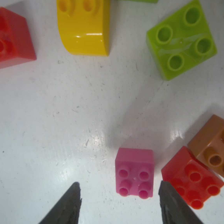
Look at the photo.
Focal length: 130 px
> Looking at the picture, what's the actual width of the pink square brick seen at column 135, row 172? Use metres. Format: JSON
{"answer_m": 0.03}
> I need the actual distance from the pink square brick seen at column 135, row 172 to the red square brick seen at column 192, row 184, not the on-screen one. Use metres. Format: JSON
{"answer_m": 0.04}
